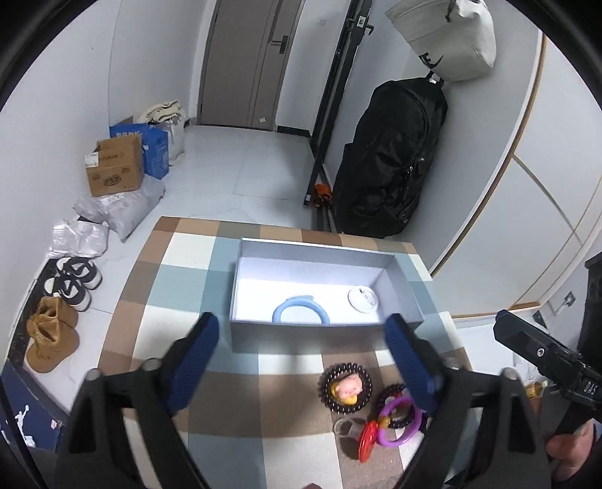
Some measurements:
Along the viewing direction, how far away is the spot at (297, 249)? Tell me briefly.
That's 245 millimetres.
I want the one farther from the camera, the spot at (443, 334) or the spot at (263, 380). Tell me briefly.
My answer is the spot at (443, 334).
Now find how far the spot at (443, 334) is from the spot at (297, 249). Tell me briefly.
About 231 millimetres, straight-line.
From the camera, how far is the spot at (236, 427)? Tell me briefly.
Maybe 150 millimetres.
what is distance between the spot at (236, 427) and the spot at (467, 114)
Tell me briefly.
629 millimetres or so.
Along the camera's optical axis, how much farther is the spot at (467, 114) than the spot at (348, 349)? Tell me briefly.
That's about 108 millimetres.
